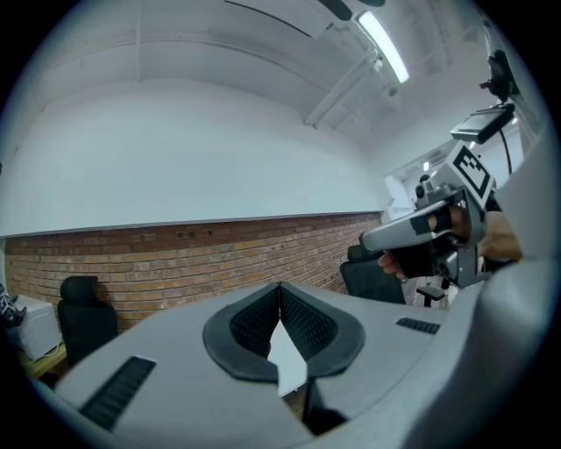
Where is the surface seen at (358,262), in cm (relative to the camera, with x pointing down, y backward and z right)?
(35.7, -103.3, 70.4)

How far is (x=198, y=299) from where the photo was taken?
0.663m

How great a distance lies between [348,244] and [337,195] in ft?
2.052

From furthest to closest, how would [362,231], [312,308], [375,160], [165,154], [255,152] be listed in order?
[375,160] → [362,231] → [255,152] → [165,154] → [312,308]

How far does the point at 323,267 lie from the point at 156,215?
1353mm

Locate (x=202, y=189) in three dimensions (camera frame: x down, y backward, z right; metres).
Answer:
(-0.195, -0.726, -0.457)

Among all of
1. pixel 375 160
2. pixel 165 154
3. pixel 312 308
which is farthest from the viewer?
pixel 375 160

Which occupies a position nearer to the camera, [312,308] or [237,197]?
[312,308]

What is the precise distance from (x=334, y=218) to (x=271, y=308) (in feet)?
5.185

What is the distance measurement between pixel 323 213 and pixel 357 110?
234.7 cm

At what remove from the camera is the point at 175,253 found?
67.4 cm

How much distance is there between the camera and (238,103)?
1095 millimetres

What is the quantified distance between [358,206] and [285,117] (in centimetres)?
156.3

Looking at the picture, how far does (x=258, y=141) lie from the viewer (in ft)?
3.494

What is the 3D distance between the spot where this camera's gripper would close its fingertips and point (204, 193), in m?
0.796

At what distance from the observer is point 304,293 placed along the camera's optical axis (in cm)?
8.6

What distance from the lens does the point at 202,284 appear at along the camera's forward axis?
0.702 m

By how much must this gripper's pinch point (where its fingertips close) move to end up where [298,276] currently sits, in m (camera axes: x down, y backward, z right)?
(0.402, -0.941, 0.157)

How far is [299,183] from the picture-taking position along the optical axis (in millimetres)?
1174

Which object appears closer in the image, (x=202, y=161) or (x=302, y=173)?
(x=202, y=161)

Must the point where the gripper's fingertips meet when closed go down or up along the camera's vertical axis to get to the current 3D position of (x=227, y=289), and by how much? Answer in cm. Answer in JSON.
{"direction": "down", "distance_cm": 38.3}

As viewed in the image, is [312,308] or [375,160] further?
[375,160]

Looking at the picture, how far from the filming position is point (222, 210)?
75.9 centimetres

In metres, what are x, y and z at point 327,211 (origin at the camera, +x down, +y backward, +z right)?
(-0.103, -1.271, 0.485)

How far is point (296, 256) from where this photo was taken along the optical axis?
1098 millimetres

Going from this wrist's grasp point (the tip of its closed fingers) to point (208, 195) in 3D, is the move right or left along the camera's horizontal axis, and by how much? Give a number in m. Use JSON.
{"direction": "left", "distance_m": 0.430}

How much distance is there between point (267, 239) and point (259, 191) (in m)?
0.369
